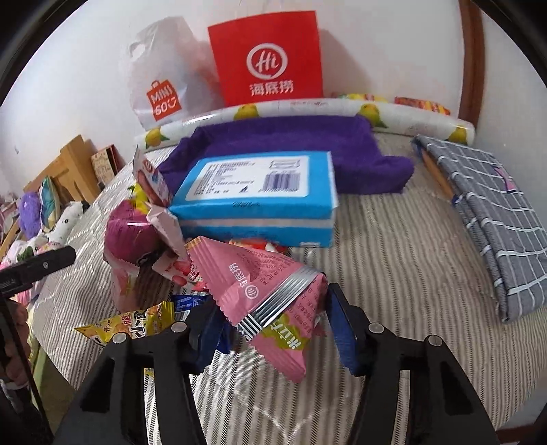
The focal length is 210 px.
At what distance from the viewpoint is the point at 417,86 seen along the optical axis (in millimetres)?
387

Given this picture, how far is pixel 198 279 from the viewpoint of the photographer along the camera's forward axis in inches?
6.89

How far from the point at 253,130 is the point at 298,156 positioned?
0.239 meters

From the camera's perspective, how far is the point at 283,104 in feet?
1.195

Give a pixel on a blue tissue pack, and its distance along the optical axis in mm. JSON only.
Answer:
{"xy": [256, 202], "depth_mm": 170}

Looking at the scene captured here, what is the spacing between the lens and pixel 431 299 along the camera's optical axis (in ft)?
0.481

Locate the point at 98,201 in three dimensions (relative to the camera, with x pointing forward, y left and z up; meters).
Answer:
(0.347, 0.408, 0.071)

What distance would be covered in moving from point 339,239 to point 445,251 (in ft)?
0.416

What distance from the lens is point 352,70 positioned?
1.331 ft

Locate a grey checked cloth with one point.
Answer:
[492,205]

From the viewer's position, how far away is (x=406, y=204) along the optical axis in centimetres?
23.0

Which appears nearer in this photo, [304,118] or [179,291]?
[179,291]

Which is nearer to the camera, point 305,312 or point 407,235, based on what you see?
point 305,312

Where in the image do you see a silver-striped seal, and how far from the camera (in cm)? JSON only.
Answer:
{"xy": [270, 297], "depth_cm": 8.9}

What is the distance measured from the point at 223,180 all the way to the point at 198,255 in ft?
0.378

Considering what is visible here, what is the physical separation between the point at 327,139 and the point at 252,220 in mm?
258

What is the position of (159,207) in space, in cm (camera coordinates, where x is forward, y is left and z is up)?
(18.0, 11.4, 2.4)

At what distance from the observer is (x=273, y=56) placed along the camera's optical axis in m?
0.321

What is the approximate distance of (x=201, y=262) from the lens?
95 mm

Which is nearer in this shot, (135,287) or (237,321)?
(237,321)
